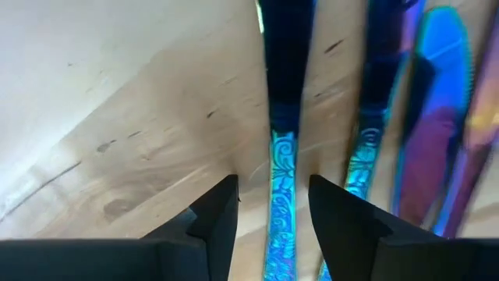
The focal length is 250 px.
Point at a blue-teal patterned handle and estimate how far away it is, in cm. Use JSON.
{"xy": [281, 237], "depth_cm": 12.3}
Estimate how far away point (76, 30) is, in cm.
8.3
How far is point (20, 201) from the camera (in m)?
0.125
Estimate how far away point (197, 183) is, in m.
0.113
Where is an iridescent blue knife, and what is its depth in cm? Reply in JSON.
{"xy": [286, 14], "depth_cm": 7.7}
